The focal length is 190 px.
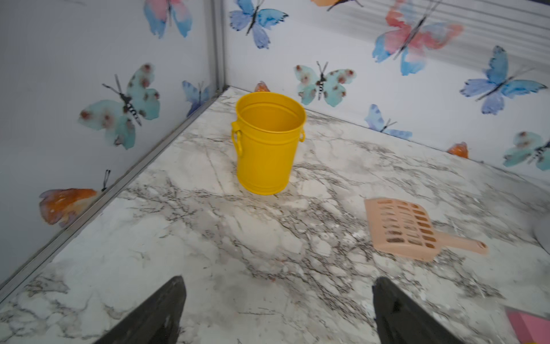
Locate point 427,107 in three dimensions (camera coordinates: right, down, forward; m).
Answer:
(0.365, -0.155, 0.469)

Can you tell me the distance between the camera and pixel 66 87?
25.1 cm

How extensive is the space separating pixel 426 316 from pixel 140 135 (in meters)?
0.454

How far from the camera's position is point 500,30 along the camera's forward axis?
0.357m

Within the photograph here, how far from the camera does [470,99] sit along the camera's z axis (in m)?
0.437

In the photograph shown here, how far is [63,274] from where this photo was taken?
20.3 cm

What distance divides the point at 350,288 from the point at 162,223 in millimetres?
253

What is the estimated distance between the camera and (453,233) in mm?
320

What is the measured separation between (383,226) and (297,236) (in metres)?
0.129

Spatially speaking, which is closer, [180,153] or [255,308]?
[255,308]

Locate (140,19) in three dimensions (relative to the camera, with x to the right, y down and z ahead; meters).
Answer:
(-0.220, -0.234, 0.309)

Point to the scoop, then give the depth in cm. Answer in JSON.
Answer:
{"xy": [402, 230], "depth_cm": 27.9}

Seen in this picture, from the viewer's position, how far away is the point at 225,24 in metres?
0.469

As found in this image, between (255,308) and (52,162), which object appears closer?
(255,308)

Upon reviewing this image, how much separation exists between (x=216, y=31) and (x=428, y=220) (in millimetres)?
578

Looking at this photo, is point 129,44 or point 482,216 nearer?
point 129,44

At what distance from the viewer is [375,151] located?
43.3cm

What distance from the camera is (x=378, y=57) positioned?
0.432 metres
